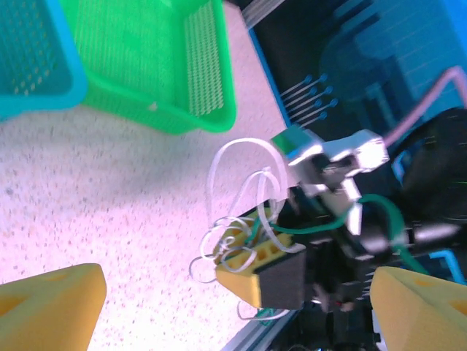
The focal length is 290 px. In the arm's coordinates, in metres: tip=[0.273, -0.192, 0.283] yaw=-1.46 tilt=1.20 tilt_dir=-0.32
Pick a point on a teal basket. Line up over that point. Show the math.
Teal basket: pixel (42, 77)
Going straight down, the gripper lands at: (19, 315)
Offset right in the picture ≈ -0.067 m (measured parallel to the ground, though from here the point appears right of the landing spot)
Offset up in the picture ≈ 0.202 m
Picture right, in the arm's axes = (cos(yaw), sin(yaw)) = (cos(-1.46), sin(-1.46)) = (0.111, -0.994)
Picture up, in the arm's axes = (-sin(yaw), cos(yaw)) = (0.994, 0.111)
Move = offset right × picture right + offset up × picture up = -0.067 × (0.111, -0.994) + 0.202 × (0.994, 0.111) = (0.193, 0.089) m
New position = tip + move = (0.273, -0.192) + (0.193, 0.089) = (0.466, -0.103) m
Distance to move = √(0.193² + 0.089²) = 0.213 m
Lined up to begin with (within 0.02 m)? 0.213 ≥ 0.02, so no
